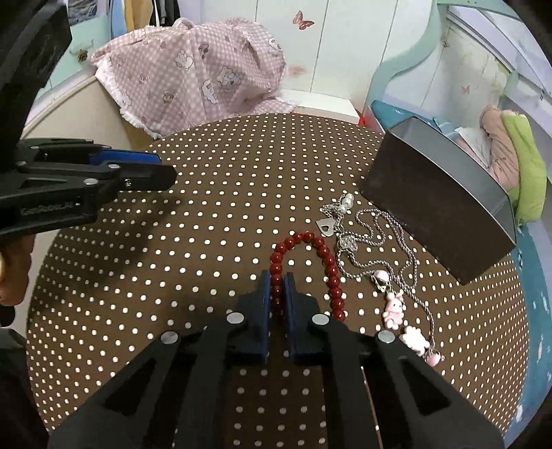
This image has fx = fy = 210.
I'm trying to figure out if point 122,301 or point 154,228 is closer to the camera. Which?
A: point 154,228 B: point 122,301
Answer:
B
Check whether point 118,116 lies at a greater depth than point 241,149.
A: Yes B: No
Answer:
A
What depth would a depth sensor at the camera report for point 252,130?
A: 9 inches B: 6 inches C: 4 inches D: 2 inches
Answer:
A
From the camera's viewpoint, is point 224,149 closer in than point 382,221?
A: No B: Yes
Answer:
A
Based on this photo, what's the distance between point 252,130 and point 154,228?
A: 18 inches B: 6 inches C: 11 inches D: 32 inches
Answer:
B
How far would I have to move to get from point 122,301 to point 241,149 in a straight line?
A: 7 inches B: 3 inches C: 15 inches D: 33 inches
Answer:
A
